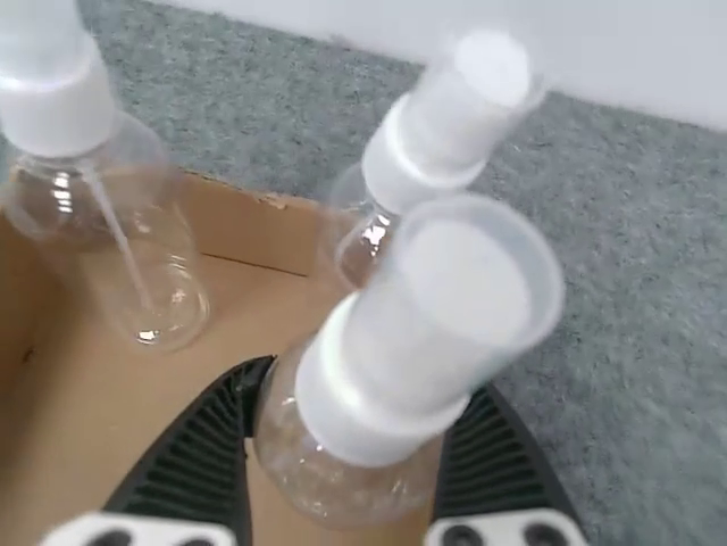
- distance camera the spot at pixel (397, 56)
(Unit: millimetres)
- 385 millimetres
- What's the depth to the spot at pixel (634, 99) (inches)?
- 15.4 inches
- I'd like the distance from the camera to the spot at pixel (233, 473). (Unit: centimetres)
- 9.2 centimetres
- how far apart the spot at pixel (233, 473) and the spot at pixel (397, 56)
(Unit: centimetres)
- 35.7 centimetres
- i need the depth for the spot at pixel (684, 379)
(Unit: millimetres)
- 313 millimetres
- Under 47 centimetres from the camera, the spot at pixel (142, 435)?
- yes
